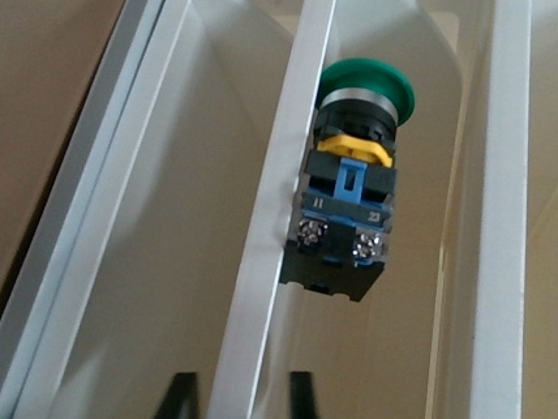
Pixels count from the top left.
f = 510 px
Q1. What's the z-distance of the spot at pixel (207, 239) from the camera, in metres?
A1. approx. 0.234 metres

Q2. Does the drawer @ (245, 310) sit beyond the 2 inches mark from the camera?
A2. yes

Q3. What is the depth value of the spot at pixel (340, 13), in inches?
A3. approx. 7.7 inches

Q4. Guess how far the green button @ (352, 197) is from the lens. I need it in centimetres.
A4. approx. 14.8 centimetres

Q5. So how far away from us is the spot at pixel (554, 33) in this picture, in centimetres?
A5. approx. 20.3 centimetres

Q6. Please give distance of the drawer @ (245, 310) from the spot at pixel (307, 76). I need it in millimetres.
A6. approx. 80 millimetres

